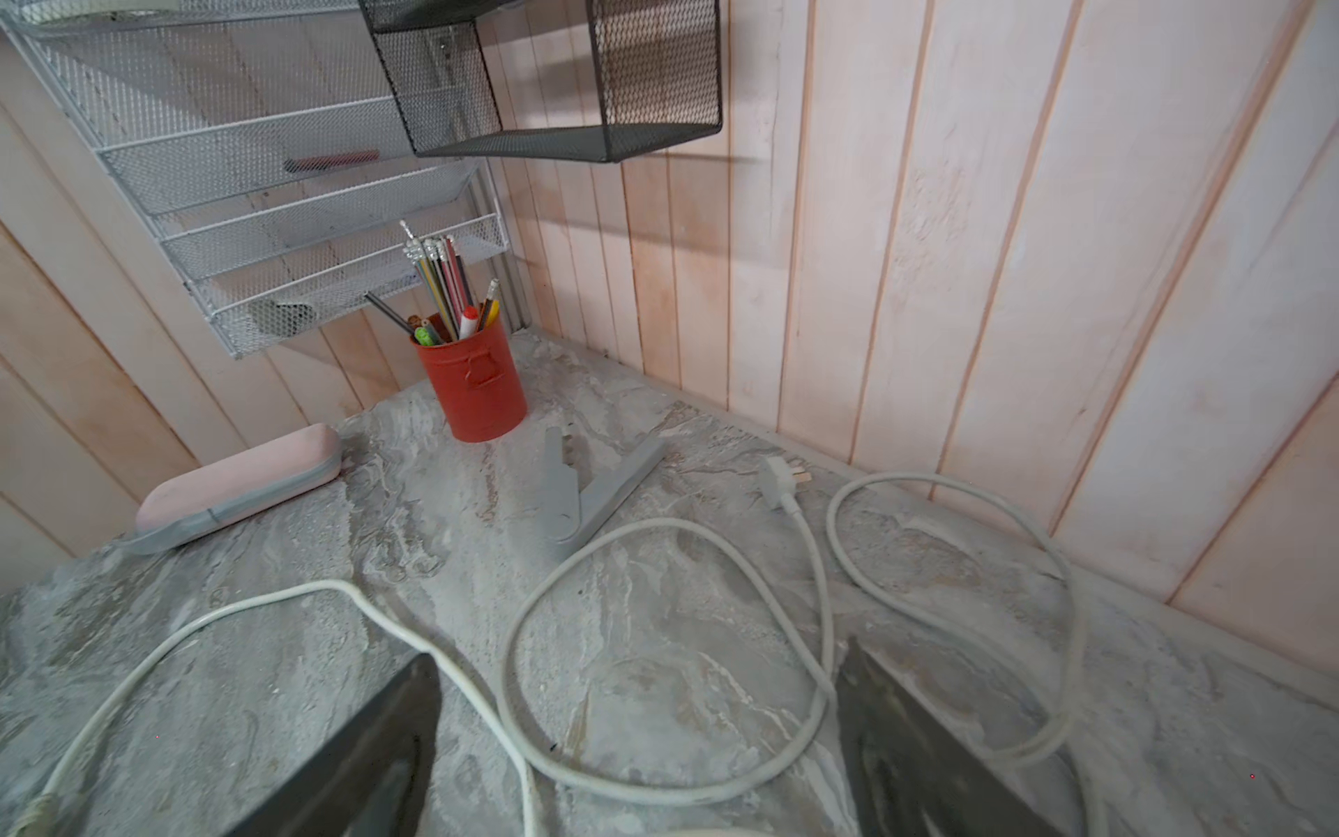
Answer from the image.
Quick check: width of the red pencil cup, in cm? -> Approx. 8.5 cm
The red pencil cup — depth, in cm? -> Approx. 47.9 cm
